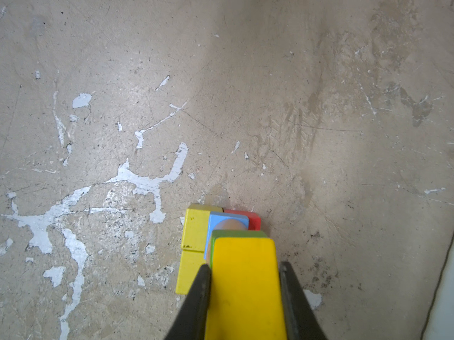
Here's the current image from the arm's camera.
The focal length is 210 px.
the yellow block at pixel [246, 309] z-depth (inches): 3.2
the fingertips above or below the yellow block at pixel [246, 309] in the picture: above
